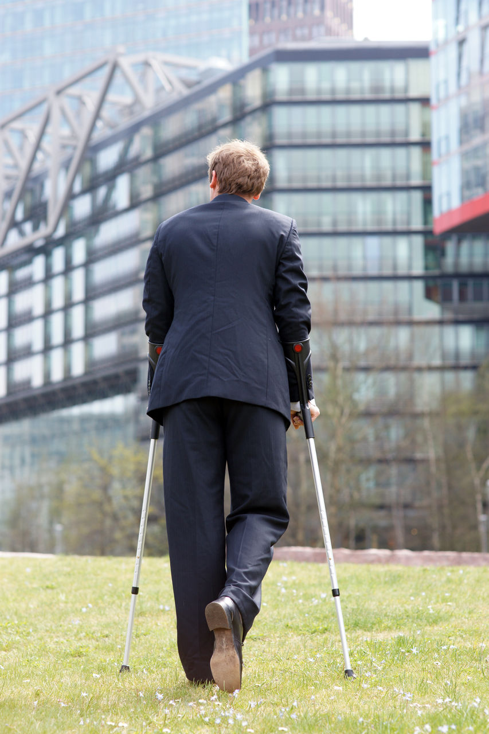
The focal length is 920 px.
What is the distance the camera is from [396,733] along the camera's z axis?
10.2ft

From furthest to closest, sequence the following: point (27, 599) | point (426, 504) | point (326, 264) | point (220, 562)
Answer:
point (326, 264) → point (426, 504) → point (27, 599) → point (220, 562)

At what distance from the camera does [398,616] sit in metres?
6.33

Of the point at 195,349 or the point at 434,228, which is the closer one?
the point at 195,349

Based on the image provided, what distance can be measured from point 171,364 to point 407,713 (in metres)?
1.83

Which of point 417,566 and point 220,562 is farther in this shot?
point 417,566

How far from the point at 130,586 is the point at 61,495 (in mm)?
53988

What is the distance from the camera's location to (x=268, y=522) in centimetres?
419

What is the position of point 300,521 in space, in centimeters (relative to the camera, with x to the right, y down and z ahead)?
(257, 714, 4272)

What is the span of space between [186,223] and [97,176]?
77.2m

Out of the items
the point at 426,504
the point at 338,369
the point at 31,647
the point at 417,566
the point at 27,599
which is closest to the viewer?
the point at 31,647

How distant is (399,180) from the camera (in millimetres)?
67875

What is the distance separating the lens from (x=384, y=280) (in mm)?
66438

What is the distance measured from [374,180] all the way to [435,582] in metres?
62.3

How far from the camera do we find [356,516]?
4616 cm

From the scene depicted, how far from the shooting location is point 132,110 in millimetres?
77000

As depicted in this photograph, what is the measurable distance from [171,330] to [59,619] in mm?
3359

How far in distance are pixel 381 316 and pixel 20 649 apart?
196 ft

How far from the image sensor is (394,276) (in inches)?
2616

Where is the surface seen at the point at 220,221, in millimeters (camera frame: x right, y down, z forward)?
(-115, -700, 4434)

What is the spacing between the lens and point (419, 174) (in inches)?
2677

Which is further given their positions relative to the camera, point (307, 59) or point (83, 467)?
point (307, 59)

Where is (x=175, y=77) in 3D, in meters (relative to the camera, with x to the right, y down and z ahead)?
(-5.36, -22.54, 72.06)
